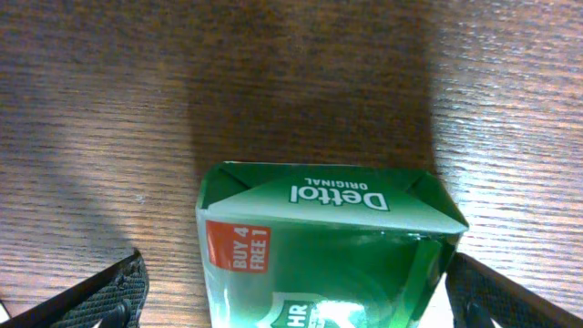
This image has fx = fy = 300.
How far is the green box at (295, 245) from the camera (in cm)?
6.1
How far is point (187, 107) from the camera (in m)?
0.07
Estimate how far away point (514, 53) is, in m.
0.07
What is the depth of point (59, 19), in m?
0.06
